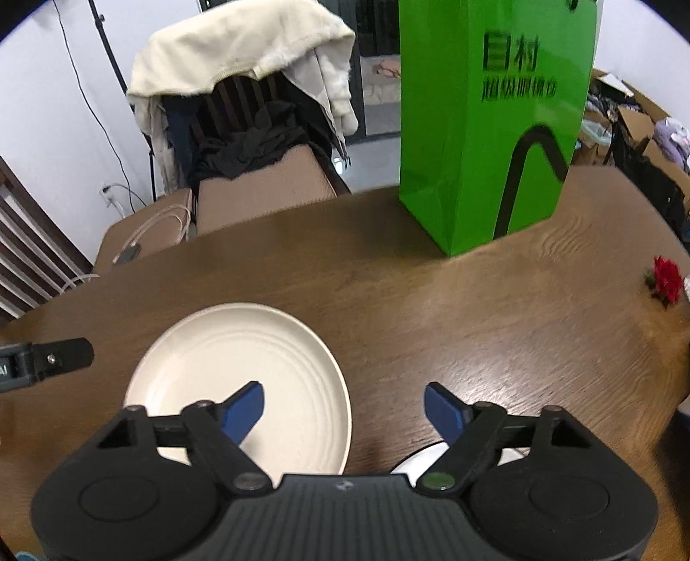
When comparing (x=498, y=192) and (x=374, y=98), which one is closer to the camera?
(x=498, y=192)

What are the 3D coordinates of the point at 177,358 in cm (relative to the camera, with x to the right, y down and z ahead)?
(-15.6, 4.3, 26.4)

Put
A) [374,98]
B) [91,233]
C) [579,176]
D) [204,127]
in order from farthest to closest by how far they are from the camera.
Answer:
[374,98], [91,233], [204,127], [579,176]

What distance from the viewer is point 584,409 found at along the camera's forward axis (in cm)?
21.8

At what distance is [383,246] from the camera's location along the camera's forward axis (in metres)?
0.33

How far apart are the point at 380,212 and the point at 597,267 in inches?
10.72

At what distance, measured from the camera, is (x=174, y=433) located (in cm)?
7.9

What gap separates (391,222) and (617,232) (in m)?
0.33

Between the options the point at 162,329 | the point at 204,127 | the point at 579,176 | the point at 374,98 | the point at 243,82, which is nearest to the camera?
the point at 162,329

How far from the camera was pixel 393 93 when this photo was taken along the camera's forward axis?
2.13m

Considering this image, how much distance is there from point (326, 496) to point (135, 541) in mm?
36

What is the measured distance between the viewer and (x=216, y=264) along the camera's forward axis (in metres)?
0.34

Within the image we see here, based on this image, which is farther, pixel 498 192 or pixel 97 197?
pixel 97 197

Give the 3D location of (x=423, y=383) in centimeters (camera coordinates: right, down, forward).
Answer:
(6.2, 5.8, 25.1)

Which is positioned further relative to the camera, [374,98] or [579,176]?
[374,98]

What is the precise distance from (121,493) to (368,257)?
0.30 meters

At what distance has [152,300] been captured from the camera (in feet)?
1.06

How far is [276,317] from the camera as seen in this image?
0.865 feet

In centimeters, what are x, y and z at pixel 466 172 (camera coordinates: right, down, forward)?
(9.8, -11.3, 23.2)

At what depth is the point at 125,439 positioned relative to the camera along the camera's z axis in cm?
7.2

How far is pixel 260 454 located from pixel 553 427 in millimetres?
215

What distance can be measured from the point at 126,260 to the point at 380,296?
78.7 cm

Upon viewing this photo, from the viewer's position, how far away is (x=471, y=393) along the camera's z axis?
0.24 meters
